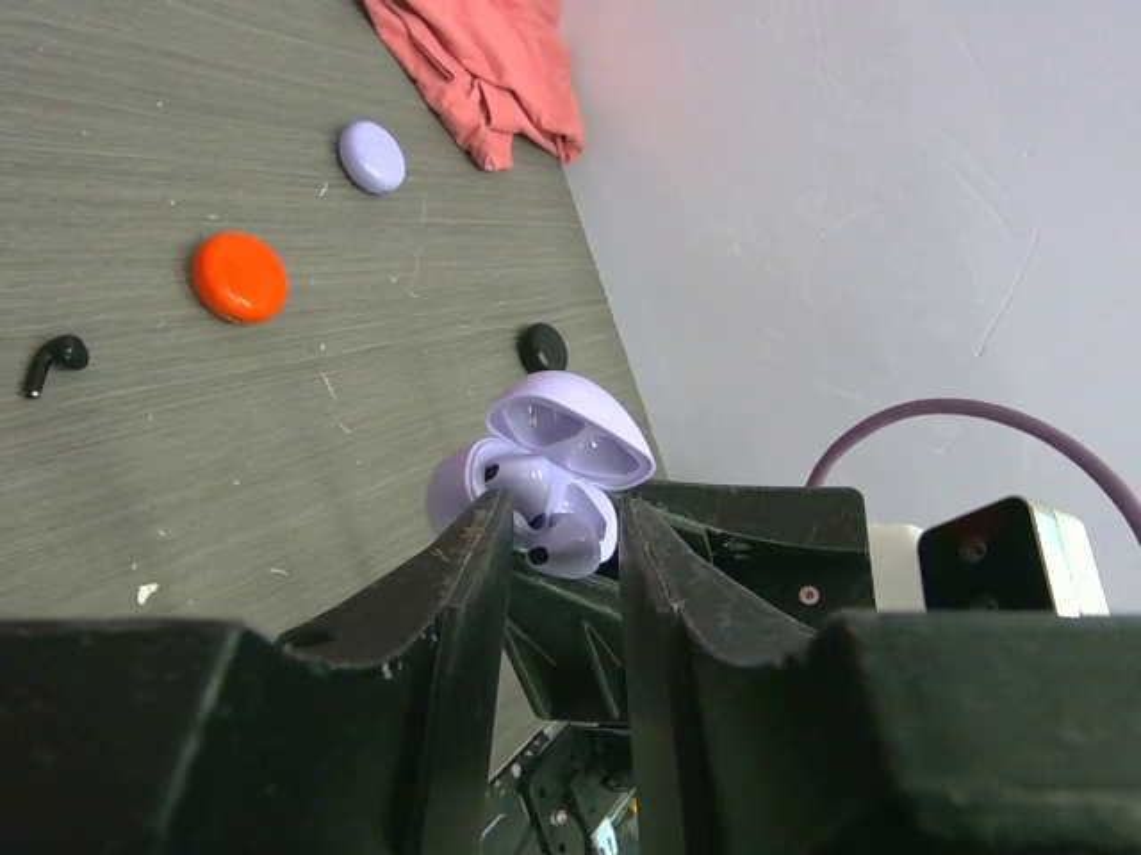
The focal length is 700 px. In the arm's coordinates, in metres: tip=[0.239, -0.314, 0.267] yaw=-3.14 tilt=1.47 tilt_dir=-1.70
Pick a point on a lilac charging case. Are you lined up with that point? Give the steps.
Lilac charging case: pixel (560, 417)
Spot straight below the gripper: (535, 517)
Offset right in the image ≈ -0.002 m
Offset up in the image ≈ 0.022 m
Image right, in the arm's axes = (cos(yaw), sin(yaw)) = (cos(-3.14), sin(-3.14)) = (-1.000, -0.002)
Image up, in the arm's axes = (-sin(yaw), cos(yaw)) = (0.002, -1.000)
Move = offset right · image right + offset up · image up = -0.002 · (-1.000, -0.002) + 0.022 · (0.002, -1.000) = (0.002, -0.022) m
Target = tip + move = (0.239, -0.314) + (0.002, -0.022) = (0.241, -0.336) m
Length of the move = √(0.002² + (-0.022)²) = 0.022 m
Lined up (within 0.02 m)? 0.022 ≥ 0.02, so no
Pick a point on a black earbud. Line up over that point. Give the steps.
Black earbud: pixel (65, 351)
Spot straight below the gripper: (535, 517)
Offset right in the image ≈ -0.048 m
Offset up in the image ≈ 0.115 m
Image right, in the arm's axes = (cos(yaw), sin(yaw)) = (cos(-3.14), sin(-3.14)) = (-1.000, -0.002)
Image up, in the arm's axes = (-sin(yaw), cos(yaw)) = (0.002, -1.000)
Move = offset right · image right + offset up · image up = -0.048 · (-1.000, -0.002) + 0.115 · (0.002, -1.000) = (0.048, -0.115) m
Target = tip + move = (0.239, -0.314) + (0.048, -0.115) = (0.287, -0.429) m
Length of the move = √(0.048² + (-0.115)²) = 0.125 m
Lined up already (within 0.02 m)? 0.125 ≥ 0.02, so no
